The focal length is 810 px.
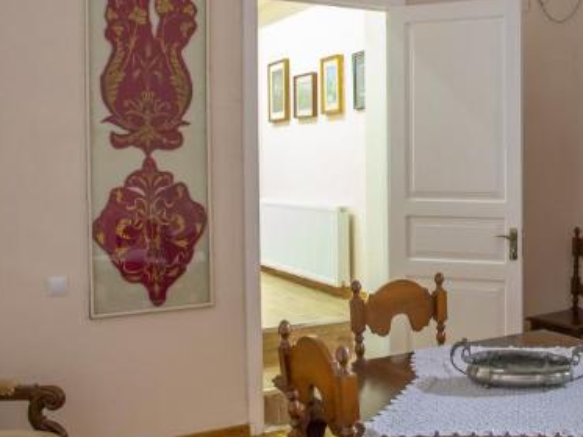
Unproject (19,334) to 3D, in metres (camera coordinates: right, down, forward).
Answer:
(-1.15, 0.51, 4.02)

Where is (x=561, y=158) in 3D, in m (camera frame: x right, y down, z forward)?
(1.82, -0.41, 5.25)

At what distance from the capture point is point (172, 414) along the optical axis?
14.1 feet

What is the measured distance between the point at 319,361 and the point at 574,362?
85 centimetres

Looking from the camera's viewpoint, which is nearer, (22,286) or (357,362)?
(357,362)

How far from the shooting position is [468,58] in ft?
14.4

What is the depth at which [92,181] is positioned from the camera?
4089 mm

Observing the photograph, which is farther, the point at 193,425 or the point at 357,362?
the point at 193,425

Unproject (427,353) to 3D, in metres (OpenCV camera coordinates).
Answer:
(0.48, 0.47, 2.83)

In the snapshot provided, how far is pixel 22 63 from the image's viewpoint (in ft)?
13.0

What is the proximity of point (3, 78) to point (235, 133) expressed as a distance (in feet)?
3.39

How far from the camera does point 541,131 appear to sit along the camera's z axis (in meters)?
5.17

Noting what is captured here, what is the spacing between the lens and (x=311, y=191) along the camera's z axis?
864 cm

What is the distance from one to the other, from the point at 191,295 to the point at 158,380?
428 millimetres

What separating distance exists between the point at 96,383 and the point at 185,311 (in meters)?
0.50

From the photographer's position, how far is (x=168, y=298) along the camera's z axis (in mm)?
4243

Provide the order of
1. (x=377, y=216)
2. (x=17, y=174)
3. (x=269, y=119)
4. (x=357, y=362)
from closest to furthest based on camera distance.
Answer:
(x=357, y=362) < (x=17, y=174) < (x=377, y=216) < (x=269, y=119)

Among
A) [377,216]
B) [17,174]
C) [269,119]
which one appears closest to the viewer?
[17,174]

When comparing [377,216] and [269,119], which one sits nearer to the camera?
[377,216]

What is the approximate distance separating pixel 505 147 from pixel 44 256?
232cm

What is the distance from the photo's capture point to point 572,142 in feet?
17.2

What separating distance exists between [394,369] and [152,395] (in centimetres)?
187

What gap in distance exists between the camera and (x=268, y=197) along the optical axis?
31.6ft
